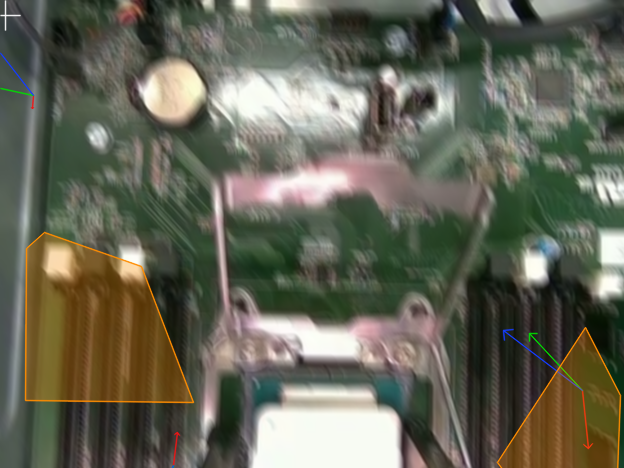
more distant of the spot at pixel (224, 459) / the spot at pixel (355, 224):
spot at pixel (355, 224)
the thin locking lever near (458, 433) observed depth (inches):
6.3
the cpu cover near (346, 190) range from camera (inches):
6.4
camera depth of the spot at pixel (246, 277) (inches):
6.3
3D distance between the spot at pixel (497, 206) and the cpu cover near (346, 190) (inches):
1.9
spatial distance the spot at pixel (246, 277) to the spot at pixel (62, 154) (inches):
2.8
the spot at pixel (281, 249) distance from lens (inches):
6.4
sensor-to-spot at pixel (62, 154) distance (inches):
6.2
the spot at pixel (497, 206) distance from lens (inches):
6.6
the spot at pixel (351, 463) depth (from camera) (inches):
5.7
